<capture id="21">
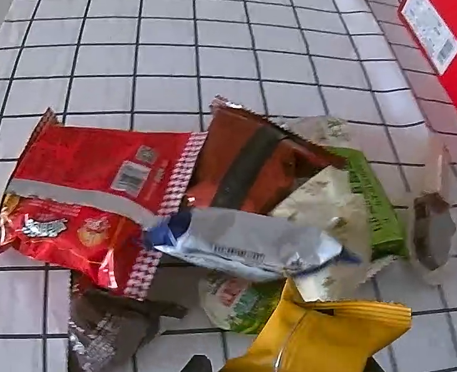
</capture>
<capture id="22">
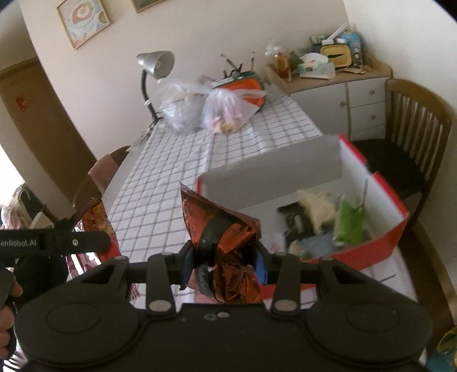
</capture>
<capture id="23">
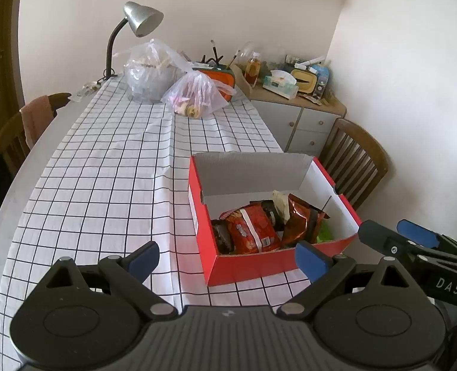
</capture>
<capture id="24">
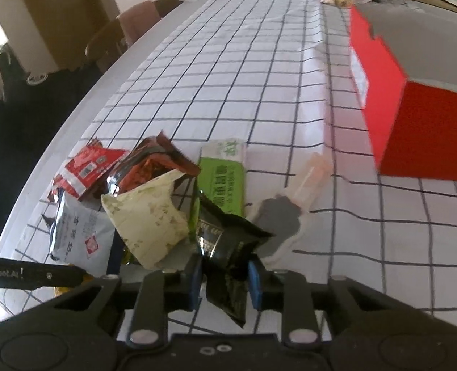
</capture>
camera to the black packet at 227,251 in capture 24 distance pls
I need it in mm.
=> 126 millimeters.
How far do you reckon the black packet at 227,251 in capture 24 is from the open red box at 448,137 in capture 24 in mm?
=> 202 millimeters.
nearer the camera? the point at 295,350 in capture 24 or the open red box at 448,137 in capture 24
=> The point at 295,350 in capture 24.
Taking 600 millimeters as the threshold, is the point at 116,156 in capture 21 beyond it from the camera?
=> No.
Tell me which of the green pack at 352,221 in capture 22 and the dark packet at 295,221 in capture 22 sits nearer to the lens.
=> The green pack.
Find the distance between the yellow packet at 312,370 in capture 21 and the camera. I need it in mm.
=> 131 millimeters.
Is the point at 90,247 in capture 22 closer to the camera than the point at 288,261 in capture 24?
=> Yes.
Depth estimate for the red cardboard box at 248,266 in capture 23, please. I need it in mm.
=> 297 millimeters.
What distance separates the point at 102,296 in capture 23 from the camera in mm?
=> 58 millimeters.
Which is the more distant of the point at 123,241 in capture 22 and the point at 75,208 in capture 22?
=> The point at 75,208 in capture 22.
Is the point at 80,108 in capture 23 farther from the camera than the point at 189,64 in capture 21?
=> Yes.
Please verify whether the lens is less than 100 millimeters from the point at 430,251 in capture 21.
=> No.
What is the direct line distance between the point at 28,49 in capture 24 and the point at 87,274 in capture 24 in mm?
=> 2155 millimeters.
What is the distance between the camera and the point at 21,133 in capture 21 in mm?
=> 293 millimeters.
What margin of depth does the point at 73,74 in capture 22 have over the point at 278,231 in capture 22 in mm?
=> 533 millimeters.
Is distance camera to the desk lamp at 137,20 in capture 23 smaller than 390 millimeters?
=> No.
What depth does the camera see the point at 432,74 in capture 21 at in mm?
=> 407 millimeters.
